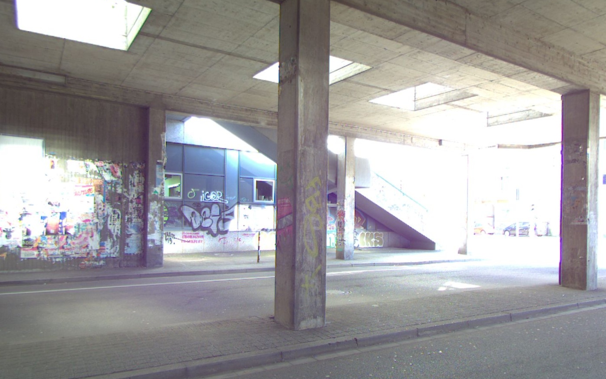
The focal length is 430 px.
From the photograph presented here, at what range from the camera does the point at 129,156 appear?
1213cm

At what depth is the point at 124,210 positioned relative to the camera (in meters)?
12.0

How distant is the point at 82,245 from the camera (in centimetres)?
1137

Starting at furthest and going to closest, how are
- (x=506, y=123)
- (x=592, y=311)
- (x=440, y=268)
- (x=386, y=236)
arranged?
(x=386, y=236), (x=506, y=123), (x=440, y=268), (x=592, y=311)

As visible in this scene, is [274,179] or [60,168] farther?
[60,168]

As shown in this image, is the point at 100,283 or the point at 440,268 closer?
the point at 100,283

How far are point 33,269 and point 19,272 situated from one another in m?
0.48

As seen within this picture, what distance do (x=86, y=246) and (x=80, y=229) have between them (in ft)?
1.52

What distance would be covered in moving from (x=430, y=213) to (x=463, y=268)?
11372 mm

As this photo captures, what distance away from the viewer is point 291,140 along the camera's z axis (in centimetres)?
528

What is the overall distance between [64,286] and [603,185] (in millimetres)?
49979

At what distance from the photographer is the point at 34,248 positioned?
10.7 meters

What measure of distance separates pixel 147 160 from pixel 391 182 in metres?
11.4

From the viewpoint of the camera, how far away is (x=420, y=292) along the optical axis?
321 inches

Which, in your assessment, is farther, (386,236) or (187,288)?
(386,236)

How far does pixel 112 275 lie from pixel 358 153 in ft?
33.7

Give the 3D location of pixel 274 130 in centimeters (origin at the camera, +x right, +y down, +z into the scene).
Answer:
(-37, -73, 554)

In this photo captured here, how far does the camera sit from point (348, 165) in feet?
53.0

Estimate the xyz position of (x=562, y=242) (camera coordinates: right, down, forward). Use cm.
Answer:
(563, 110, 932)

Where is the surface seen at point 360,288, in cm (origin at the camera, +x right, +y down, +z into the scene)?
(121, 201, 896)

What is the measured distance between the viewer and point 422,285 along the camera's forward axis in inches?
361

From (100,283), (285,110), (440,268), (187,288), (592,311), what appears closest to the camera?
(285,110)

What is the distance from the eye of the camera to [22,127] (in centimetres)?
1078
